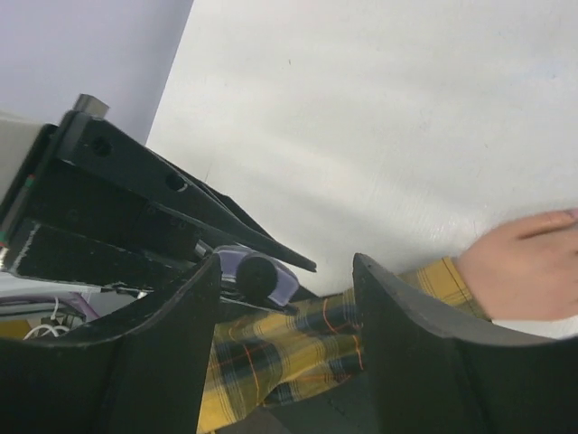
[INFO] d_depth(pixel (502, 293), the cap at (256, 275)): 0.135 m
[INFO] closest to lens, pixel (34, 159) or pixel (219, 92): Pixel (34, 159)
[INFO] pixel (285, 136) depth: 0.493 m
[INFO] farther from lens, pixel (413, 410) or pixel (310, 48): Pixel (310, 48)
[INFO] pixel (293, 220) depth estimate: 0.469 m
[INFO] Euclidean distance the cap at (256, 275) to pixel (502, 293): 0.238 m
